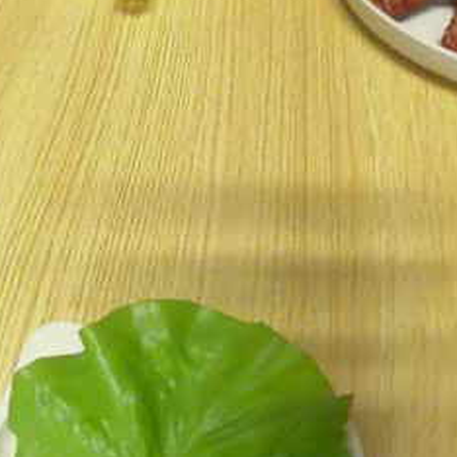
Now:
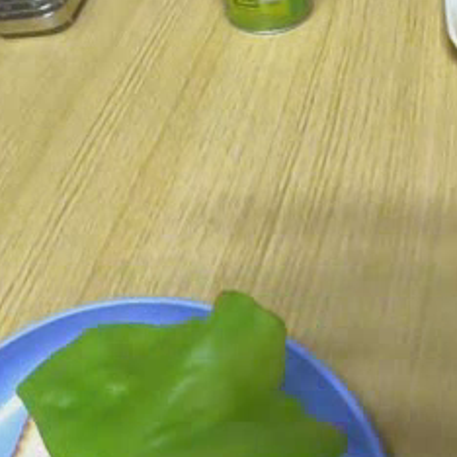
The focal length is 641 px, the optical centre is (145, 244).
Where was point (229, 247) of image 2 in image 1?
out of view
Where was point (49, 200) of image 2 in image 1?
out of view
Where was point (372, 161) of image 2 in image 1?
out of view
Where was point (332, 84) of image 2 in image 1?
out of view
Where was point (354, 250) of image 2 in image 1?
out of view
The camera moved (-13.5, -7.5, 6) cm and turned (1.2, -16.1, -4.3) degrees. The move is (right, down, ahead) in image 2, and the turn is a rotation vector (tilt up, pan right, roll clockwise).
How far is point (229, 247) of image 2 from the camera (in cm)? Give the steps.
Match in image 1: out of view, so can't triangulate
Depth: about 32.2 cm
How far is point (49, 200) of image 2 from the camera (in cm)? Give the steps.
Match in image 1: out of view, so can't triangulate
Depth: about 37.4 cm
